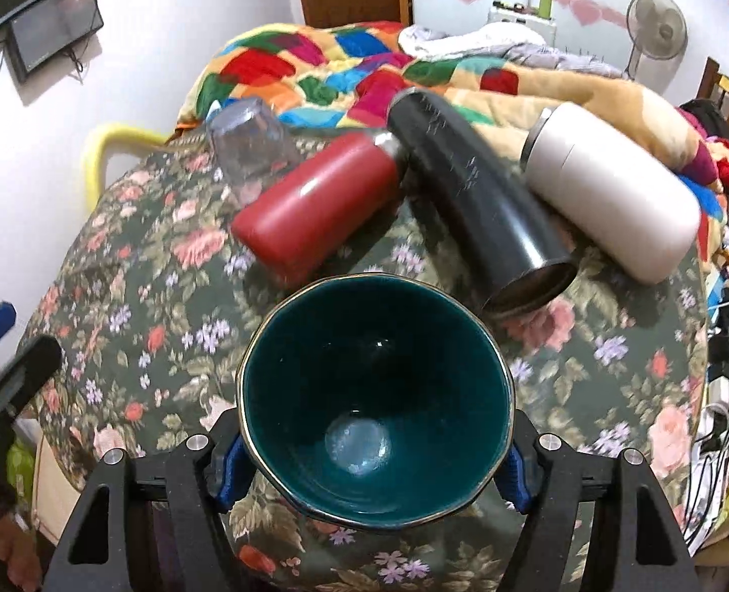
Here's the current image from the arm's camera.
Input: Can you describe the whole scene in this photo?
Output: A black gripper holds a dark teal bowl or cup over a surface with a floral covering. Several containers lie on the surface, including a red one, a black one, a white one and a clear one. Behind them are a colorful blanket, white walls and a fan.
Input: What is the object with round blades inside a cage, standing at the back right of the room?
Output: It is an electric fan.
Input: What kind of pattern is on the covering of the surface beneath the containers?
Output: Flowers and leaves
Input: How far into the scene is the spot at pixel (202, 527), counting from the camera? Measure in mm.
Output: 44 mm
Input: what depth is the teal cup located at (374, 411) at
Measure in mm.
Output: 123 mm
Input: For the spot at pixel (433, 230) and the floral counter located at (606, 361), how much farther from the camera is the first? Measure in mm.
Output: 62 mm
